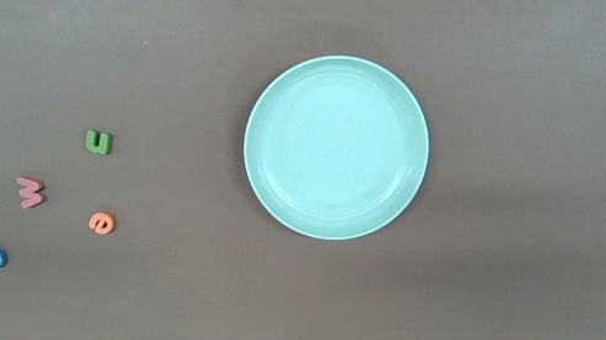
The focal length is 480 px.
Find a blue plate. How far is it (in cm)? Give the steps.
Pixel: (337, 136)
Edge pixels: (294, 230), (377, 65)
Span in the image = sqrt((377 - 294)**2 + (230 - 65)**2) = 185 px
Real span ~ 19.9 cm
Distance = focal length * real span / span in the image = 480 * 19.9 / 185 = 51.6 cm
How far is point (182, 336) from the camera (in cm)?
59.3
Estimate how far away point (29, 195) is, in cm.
53.7
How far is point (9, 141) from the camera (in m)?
0.53
